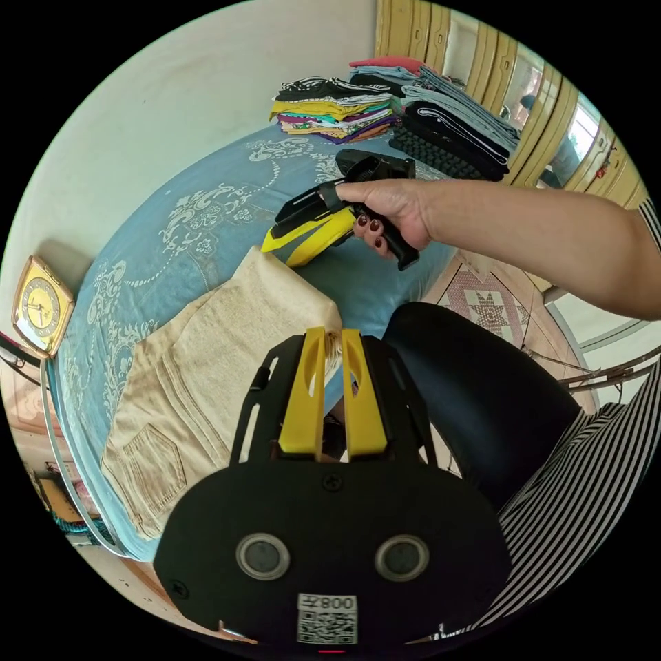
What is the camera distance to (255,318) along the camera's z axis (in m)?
0.48

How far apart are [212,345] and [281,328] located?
203mm

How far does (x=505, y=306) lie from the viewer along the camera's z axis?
161.4cm

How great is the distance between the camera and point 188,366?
1.460 feet

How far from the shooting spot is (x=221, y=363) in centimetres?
44.7

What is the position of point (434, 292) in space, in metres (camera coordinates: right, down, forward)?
(0.900, -0.403, 1.594)

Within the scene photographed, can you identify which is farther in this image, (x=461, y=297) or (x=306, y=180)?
(x=461, y=297)

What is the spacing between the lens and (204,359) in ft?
1.48

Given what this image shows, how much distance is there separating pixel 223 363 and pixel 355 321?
0.36m

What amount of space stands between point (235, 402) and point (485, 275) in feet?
8.05

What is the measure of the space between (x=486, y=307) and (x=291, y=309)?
2017mm

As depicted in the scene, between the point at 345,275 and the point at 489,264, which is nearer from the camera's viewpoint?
the point at 345,275

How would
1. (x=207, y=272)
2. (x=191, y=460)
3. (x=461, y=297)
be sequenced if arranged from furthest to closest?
(x=461, y=297)
(x=207, y=272)
(x=191, y=460)

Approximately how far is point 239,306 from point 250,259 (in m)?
0.14

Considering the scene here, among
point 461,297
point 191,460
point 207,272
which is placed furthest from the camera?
point 461,297

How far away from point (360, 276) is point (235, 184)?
0.86 meters

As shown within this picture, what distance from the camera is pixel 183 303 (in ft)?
1.75

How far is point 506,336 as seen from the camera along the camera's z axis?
1518mm

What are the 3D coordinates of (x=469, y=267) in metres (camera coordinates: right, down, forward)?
(1.464, -0.758, 1.715)

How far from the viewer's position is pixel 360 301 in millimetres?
498

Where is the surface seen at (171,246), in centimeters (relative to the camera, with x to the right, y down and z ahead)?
(-71.6, -40.0, 60.8)

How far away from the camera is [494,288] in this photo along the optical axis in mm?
1661
